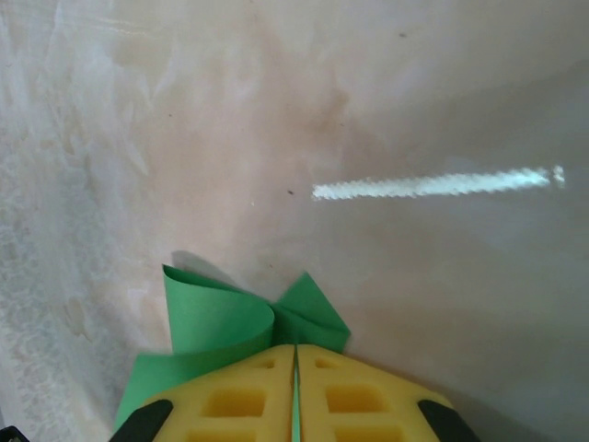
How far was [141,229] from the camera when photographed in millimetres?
144

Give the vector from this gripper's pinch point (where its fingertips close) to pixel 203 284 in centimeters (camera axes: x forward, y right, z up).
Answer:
(2.7, -3.1, 1.6)

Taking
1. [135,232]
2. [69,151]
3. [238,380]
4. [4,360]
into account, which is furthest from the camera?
[4,360]

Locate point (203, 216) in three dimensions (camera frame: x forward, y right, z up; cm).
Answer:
(11.4, -2.9, 0.3)

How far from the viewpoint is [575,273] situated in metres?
0.055

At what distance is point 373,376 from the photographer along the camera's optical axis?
2.85 inches

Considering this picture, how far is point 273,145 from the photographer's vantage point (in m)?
0.090

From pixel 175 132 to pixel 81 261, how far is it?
12.2 cm

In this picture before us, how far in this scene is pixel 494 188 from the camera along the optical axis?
0.060m

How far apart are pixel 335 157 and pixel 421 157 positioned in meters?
0.019

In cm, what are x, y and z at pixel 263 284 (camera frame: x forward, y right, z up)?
(10.2, -0.9, -1.7)

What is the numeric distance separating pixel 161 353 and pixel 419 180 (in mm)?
132

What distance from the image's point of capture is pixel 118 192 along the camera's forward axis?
5.94 inches

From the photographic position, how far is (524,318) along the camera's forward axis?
6.0 cm

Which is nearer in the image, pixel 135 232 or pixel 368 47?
pixel 368 47

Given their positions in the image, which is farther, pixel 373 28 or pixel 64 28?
pixel 64 28

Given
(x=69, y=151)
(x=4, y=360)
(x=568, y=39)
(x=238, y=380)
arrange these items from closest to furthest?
(x=568, y=39)
(x=238, y=380)
(x=69, y=151)
(x=4, y=360)

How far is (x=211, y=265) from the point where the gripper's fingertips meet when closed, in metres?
0.042

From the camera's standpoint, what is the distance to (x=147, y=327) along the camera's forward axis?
156 mm

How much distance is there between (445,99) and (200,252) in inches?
3.42

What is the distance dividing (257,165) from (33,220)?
0.732 ft

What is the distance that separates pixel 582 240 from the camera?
0.053 meters

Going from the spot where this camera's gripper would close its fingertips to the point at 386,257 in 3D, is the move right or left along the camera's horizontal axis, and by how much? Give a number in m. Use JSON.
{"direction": "right", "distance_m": 0.018}

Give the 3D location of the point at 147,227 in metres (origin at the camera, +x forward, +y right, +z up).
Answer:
(0.140, -0.057, -0.001)

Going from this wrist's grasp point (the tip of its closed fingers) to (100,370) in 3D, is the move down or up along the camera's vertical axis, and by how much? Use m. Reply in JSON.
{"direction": "down", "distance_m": 0.050}

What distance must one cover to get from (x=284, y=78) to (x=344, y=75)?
1.6cm
